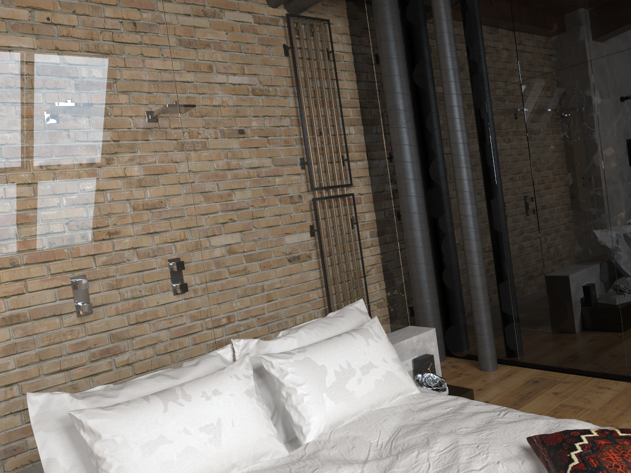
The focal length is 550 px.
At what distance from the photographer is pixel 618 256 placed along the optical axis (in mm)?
3384

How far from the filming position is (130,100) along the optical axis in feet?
8.15

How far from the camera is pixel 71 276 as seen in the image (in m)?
2.28

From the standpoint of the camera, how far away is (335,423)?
90.9 inches

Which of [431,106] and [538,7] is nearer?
[538,7]

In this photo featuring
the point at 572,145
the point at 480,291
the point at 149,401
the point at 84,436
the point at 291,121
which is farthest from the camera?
the point at 480,291

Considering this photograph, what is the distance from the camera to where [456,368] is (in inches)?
162

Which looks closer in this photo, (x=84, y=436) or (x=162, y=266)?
(x=84, y=436)

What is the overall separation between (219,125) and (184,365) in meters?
1.19

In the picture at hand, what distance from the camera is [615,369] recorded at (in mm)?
3496

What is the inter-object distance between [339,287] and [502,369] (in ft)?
5.12

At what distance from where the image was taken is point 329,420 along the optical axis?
2.28 meters

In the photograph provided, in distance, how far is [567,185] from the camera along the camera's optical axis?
3.56m

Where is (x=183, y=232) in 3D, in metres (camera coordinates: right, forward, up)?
(-0.63, 2.61, 0.02)

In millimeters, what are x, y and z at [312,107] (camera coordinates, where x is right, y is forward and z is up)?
(-20, 3163, 747)

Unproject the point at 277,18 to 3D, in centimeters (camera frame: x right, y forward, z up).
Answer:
(-21, 304, 122)

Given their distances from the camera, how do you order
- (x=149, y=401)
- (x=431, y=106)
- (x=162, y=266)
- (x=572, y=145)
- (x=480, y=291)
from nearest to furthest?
(x=149, y=401) → (x=162, y=266) → (x=572, y=145) → (x=480, y=291) → (x=431, y=106)

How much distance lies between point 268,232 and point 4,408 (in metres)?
1.43

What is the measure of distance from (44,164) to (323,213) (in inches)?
59.0

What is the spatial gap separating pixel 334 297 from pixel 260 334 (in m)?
0.55

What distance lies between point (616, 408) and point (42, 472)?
288 centimetres

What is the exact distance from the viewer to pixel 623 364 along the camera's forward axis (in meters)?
3.45

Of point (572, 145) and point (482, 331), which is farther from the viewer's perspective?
point (482, 331)
